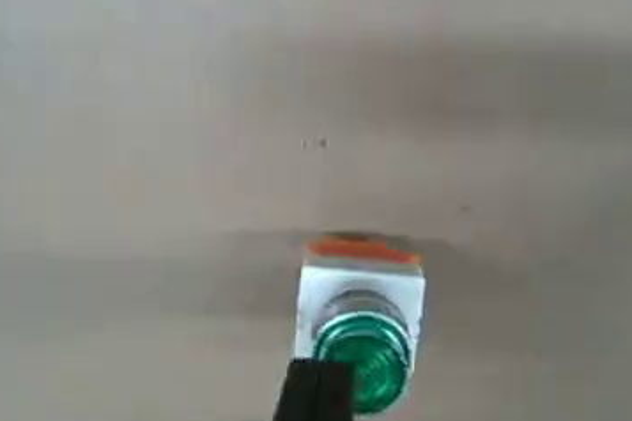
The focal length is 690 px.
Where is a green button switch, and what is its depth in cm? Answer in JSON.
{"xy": [367, 340], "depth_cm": 17.4}
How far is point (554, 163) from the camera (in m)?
0.240
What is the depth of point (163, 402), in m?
0.252
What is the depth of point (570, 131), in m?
0.238
